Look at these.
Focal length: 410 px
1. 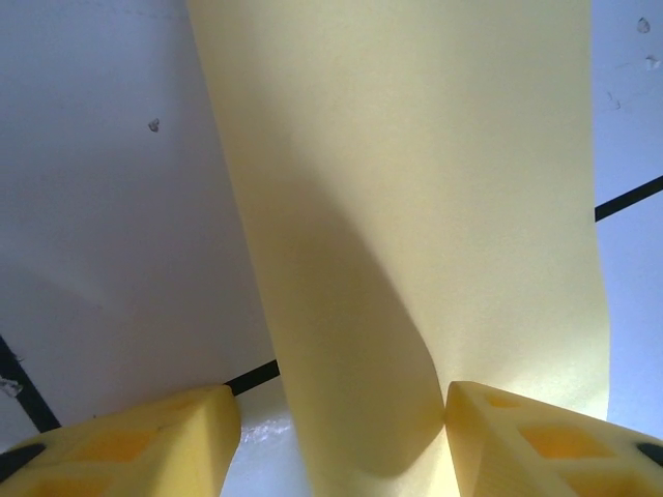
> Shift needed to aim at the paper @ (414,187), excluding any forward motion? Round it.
Right 2 cm / up 4 cm.
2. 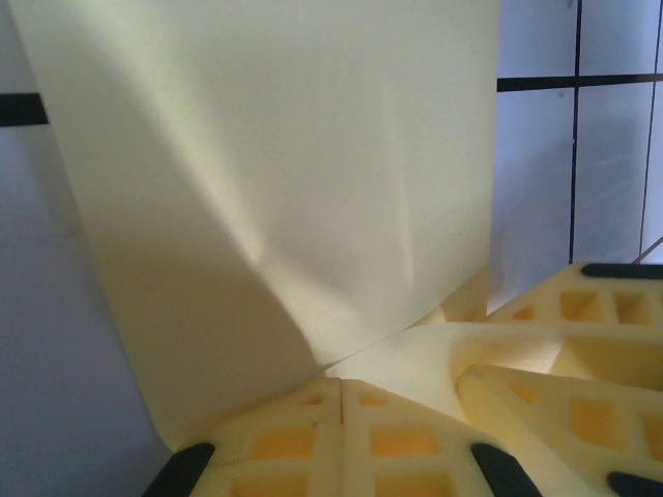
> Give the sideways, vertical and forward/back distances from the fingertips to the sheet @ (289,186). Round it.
Left 1 cm / up 5 cm / forward 1 cm.
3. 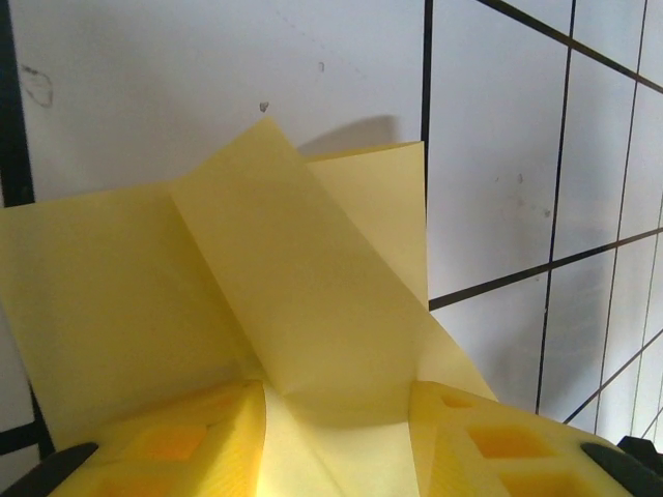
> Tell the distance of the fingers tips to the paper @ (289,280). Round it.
~3 cm.
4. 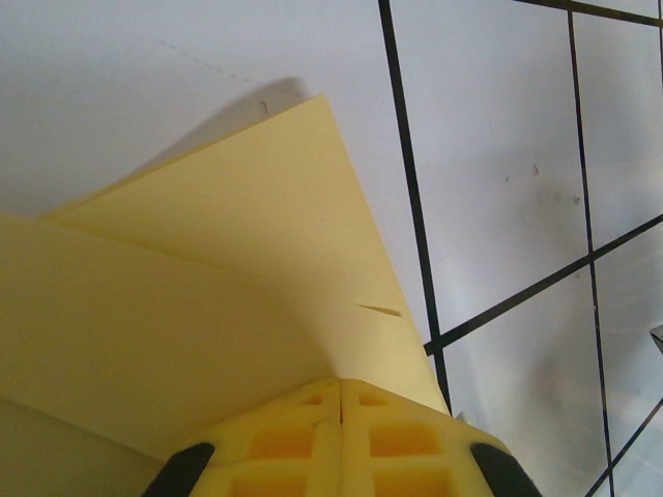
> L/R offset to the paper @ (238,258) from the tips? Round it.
Left 2 cm.
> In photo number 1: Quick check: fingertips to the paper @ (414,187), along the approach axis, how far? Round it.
~2 cm.
